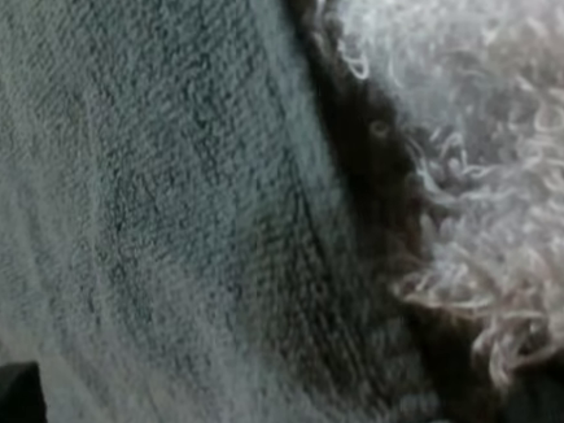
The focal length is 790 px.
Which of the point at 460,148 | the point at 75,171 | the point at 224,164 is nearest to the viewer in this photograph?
the point at 460,148

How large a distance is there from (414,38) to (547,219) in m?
0.03

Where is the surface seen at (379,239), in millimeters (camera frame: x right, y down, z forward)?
(16, 5, 131)

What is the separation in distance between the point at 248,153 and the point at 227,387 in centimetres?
5.9

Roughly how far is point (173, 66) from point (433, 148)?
0.203ft

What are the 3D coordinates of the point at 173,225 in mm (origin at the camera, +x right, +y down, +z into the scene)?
(-24, 3, 174)

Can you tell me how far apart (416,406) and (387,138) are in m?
0.04

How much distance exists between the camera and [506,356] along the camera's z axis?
11.9 cm

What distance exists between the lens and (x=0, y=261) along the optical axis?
0.901ft

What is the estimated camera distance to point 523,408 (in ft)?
0.35

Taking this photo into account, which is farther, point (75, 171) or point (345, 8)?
point (75, 171)

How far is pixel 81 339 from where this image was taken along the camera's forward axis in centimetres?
23.8

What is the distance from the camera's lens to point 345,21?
0.408 ft

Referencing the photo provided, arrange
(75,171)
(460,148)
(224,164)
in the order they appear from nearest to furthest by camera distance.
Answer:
1. (460,148)
2. (224,164)
3. (75,171)

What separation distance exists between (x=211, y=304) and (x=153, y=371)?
4.8 centimetres

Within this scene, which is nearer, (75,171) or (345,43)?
(345,43)

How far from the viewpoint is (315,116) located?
130 millimetres

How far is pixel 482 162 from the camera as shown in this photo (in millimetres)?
113

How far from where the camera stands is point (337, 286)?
136mm

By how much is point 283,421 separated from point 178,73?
2.89 inches

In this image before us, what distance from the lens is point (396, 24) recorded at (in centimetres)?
11.8

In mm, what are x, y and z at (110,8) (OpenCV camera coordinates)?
(-37, -43, 170)

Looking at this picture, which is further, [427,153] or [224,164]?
[224,164]
